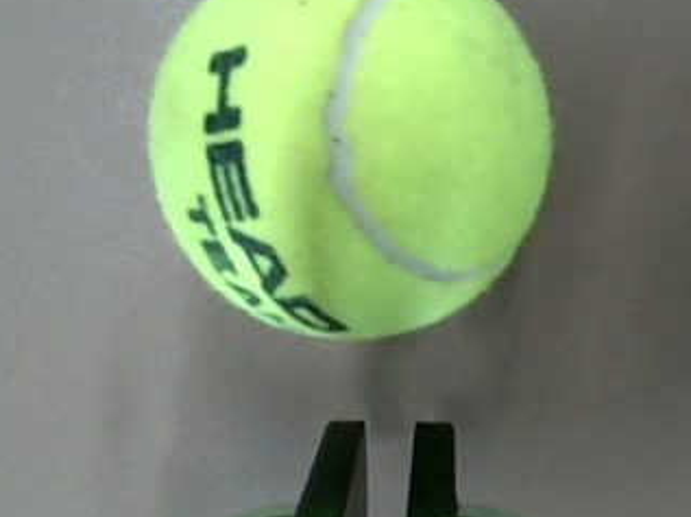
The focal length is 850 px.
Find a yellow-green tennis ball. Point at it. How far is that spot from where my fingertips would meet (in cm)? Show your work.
Where the fingertips would meet: at (387, 471), depth ~ 16.4 cm
Yellow-green tennis ball: at (349, 121), depth ~ 11.3 cm
Forward = object depth - fingertip depth = 11.3 - 16.4 = -5.1 cm
Right of the fingertips ~ -0.2 cm
Down from the fingertips ~ -6.6 cm
Total distance = sqrt(forward**2 + right**2 + down**2) = sqrt((-5.1)**2 + (-0.2)**2 + (-6.6)**2) = 8.3 cm
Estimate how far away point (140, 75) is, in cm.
16.9
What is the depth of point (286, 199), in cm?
11.4
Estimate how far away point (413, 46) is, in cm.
11.8
